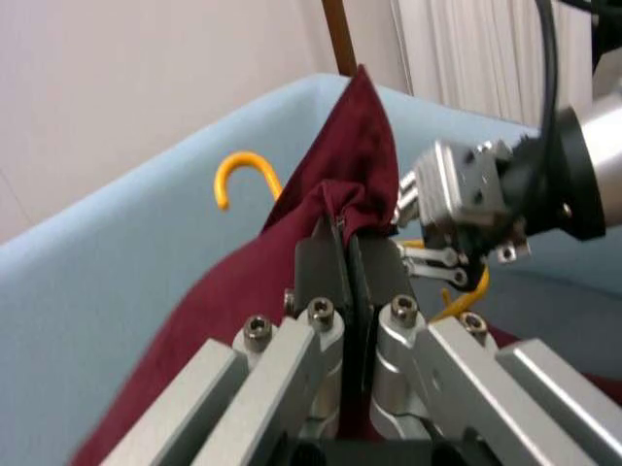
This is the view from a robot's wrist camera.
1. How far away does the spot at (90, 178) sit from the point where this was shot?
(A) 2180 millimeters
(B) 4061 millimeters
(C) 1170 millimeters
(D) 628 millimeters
D
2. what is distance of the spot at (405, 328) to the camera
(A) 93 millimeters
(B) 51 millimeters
A
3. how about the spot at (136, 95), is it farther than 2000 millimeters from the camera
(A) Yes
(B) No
B
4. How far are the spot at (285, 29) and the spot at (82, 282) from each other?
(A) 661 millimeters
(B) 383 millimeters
A
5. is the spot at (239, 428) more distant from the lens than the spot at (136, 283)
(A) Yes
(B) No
B
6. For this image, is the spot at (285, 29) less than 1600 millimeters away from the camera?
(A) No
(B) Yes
B
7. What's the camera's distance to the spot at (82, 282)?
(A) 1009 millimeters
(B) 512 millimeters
B
